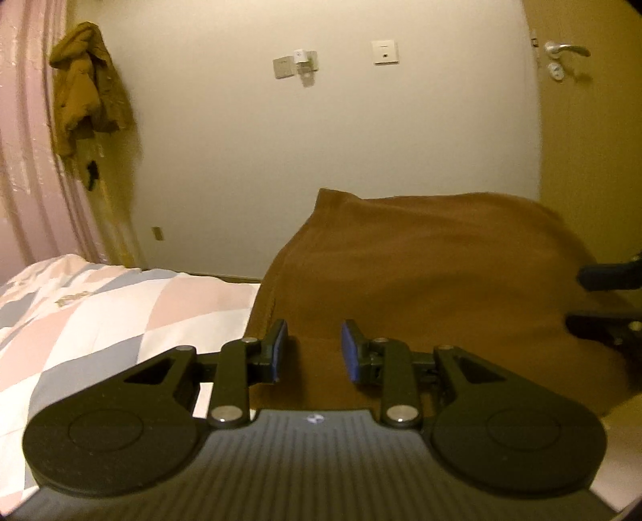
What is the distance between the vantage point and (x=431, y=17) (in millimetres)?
770

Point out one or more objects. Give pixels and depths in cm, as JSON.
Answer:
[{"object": "brown garment", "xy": [434, 280], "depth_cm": 15.2}, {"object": "pale wall", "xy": [361, 152], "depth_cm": 112.3}, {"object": "bed", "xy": [119, 304], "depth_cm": 33.2}]

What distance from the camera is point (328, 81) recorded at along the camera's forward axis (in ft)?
3.353

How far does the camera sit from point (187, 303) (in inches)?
13.72

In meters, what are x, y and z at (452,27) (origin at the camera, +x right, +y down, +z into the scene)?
(0.495, -0.831, 0.766)

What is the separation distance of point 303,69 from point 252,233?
0.818 meters

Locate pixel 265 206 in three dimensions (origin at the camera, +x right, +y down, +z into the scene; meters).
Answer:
(-0.234, -0.227, 1.381)

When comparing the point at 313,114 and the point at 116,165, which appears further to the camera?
the point at 116,165

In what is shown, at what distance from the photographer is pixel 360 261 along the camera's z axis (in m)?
0.182

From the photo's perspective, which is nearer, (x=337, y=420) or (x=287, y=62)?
(x=337, y=420)

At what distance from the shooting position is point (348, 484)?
4.0 cm

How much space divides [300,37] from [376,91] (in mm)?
382

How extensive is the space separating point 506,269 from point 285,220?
4.177 feet

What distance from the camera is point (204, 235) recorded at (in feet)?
5.240

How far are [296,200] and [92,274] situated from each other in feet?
3.091

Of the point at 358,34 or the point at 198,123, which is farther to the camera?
the point at 198,123

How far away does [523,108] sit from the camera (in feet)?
2.690

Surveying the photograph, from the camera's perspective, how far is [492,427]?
4.7cm
